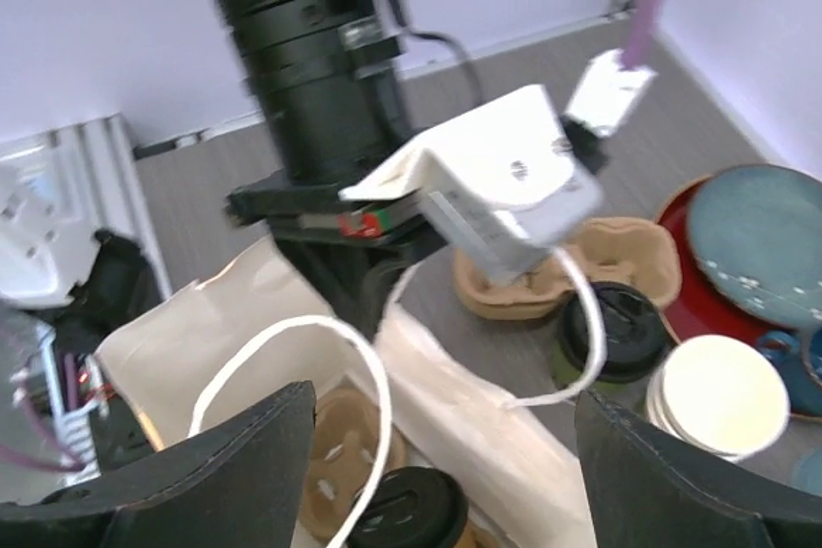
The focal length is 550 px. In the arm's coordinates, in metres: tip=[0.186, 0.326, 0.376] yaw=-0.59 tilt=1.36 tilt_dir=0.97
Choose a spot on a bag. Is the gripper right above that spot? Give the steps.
Bag: pixel (514, 471)
Where the gripper would land: (429, 533)
Offset right in the image ≈ 0.043 m
Offset up in the image ≈ 0.020 m
Image right, in the arm's axes = (cos(yaw), sin(yaw)) = (cos(-0.59), sin(-0.59)) = (0.831, -0.556)
Image up, in the arm's axes = (-sin(yaw), cos(yaw)) = (0.556, 0.831)
Move = offset right × image right + offset up × image up = 0.043 × (0.831, -0.556) + 0.020 × (0.556, 0.831) = (0.047, -0.007) m
New position = tip + move = (0.186, 0.326) + (0.047, -0.007) = (0.233, 0.319) m
Distance to move = √(0.047² + (-0.007)²) = 0.048 m
Lined up (within 0.02 m)? 0.048 ≥ 0.02, so no
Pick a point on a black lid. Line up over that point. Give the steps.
Black lid: pixel (411, 524)
Where the gripper would land: (429, 533)
Offset right in the image ≈ -0.012 m
Offset up in the image ≈ 0.006 m
Image right, in the arm's axes = (cos(yaw), sin(yaw)) = (cos(-0.59), sin(-0.59)) = (0.831, -0.556)
Image up, in the arm's axes = (-sin(yaw), cos(yaw)) = (0.556, 0.831)
Move = offset right × image right + offset up × image up = -0.012 × (0.831, -0.556) + 0.006 × (0.556, 0.831) = (-0.007, 0.012) m
New position = tip + move = (0.186, 0.326) + (-0.007, 0.012) = (0.179, 0.338) m
Distance to move = √((-0.007)² + 0.012²) = 0.014 m
Lined up already (within 0.02 m)? 0.014 < 0.02, so yes
